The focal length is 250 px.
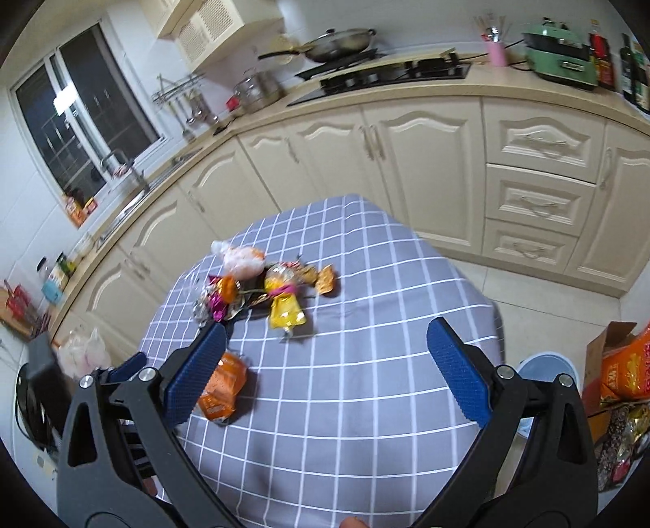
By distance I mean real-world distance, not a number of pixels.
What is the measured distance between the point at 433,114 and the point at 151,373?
0.827m

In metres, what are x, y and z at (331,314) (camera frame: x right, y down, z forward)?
(0.005, 0.072, 0.284)

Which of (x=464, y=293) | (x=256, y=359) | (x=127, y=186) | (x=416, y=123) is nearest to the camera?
(x=464, y=293)

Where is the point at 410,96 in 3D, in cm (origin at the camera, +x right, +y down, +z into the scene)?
(25.5, -47.1, 62.3)

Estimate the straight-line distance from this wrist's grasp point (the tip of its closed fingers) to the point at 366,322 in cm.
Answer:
14.2

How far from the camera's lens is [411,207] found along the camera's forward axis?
991mm

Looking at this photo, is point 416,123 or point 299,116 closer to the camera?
point 416,123

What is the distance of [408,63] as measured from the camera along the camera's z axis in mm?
770

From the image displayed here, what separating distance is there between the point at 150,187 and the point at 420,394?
164.0cm

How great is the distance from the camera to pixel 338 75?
0.823 meters

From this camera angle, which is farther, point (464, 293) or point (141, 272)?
point (141, 272)

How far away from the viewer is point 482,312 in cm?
21.2

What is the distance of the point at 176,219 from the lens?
1104 millimetres

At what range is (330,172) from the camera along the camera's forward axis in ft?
3.616

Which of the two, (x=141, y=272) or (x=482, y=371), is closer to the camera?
(x=482, y=371)

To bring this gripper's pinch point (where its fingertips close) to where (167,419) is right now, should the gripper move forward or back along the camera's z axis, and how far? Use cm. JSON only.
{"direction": "back", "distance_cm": 8.0}

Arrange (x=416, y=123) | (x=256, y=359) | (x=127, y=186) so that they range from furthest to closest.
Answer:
1. (x=127, y=186)
2. (x=416, y=123)
3. (x=256, y=359)

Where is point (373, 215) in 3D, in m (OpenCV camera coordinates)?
(0.072, -0.055, 0.376)

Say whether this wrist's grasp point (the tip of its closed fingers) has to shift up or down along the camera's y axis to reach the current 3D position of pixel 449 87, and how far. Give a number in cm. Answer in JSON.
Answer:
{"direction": "up", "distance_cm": 49.8}

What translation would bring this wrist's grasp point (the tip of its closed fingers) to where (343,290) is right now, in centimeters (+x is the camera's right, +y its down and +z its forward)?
(1.9, 1.1, 17.2)

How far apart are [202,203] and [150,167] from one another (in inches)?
27.47

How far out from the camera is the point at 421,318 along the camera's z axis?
9.27 inches

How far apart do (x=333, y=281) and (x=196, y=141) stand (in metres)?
1.800

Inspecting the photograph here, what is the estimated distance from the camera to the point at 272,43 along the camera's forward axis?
1.178m

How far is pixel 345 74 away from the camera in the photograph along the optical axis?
0.814 meters

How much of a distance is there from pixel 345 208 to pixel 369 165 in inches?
24.12

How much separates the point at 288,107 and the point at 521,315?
1.339m
